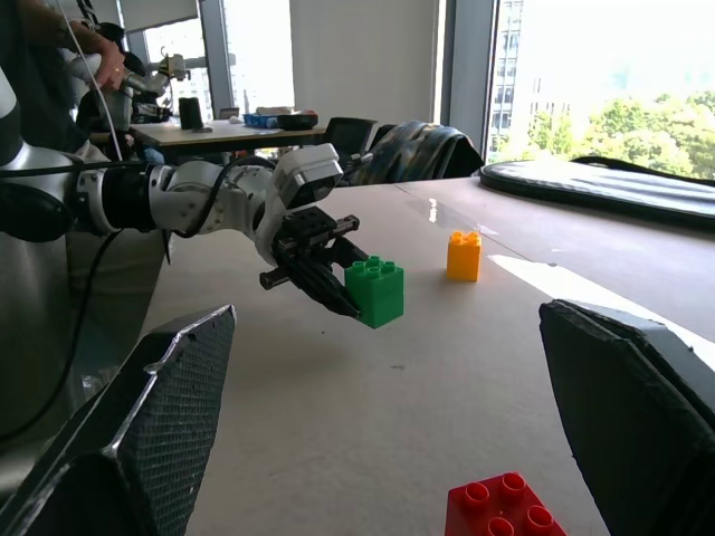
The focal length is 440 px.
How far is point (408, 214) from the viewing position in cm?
65.2

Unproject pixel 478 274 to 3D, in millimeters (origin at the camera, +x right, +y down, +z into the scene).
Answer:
(131, 4, 446)

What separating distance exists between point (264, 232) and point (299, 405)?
152 millimetres

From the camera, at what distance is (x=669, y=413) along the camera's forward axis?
61 millimetres

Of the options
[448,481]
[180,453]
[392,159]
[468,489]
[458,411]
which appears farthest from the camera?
[392,159]

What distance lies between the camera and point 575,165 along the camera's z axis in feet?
2.781

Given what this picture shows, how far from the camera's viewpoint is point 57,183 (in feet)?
1.228

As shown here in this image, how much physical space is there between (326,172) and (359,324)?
123 millimetres

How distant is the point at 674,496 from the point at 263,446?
0.717ft

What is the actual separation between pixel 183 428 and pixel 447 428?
0.210 metres

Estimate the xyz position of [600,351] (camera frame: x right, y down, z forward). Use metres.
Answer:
(0.043, 0.014, 0.076)

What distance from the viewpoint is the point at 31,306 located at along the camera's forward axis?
56.0 cm

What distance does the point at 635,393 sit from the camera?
6.7cm

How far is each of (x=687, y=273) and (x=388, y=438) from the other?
373mm

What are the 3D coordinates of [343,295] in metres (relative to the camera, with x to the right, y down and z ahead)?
(-0.004, 0.019, 0.335)

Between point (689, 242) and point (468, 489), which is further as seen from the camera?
point (689, 242)

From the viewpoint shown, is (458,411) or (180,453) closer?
(180,453)

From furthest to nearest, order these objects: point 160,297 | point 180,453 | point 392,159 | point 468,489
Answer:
point 392,159 → point 160,297 → point 468,489 → point 180,453

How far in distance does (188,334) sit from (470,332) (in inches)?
11.65

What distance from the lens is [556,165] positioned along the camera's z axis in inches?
33.47

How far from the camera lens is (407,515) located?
0.204 metres

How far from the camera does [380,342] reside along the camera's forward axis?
1.097ft

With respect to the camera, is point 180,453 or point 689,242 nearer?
point 180,453
